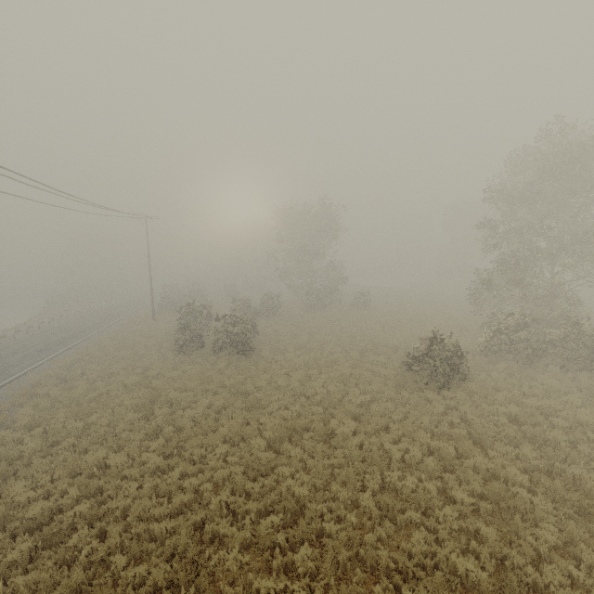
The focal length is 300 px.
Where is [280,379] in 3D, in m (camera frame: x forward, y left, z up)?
(16.45, 0.90, -4.55)

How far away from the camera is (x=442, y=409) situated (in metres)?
12.7

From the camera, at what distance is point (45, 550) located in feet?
24.4

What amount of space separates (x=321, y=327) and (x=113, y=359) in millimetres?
16950

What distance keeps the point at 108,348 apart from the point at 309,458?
71.1ft

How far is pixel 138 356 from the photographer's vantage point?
69.7 feet

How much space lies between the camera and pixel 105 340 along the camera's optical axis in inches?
1034

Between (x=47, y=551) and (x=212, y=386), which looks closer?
(x=47, y=551)

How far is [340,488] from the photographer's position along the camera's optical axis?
345 inches

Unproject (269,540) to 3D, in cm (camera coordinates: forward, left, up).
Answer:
(731, 67, -600)

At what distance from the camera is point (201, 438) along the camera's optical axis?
36.7 feet

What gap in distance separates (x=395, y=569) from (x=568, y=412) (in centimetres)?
992

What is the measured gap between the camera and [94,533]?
7.89 meters

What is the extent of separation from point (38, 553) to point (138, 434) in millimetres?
4495

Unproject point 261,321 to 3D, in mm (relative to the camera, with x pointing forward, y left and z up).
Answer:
(31422, 3780, -2602)

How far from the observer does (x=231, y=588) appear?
6184mm

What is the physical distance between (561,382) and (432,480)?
1013cm

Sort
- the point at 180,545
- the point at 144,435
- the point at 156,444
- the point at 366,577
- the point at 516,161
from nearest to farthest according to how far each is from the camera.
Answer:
the point at 366,577, the point at 180,545, the point at 156,444, the point at 144,435, the point at 516,161

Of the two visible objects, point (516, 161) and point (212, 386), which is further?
point (516, 161)

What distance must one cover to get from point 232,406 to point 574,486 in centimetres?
1230

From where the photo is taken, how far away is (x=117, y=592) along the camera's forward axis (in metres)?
6.17

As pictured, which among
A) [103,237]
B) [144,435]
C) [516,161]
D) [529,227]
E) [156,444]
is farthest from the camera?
[103,237]

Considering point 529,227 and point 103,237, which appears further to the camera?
point 103,237
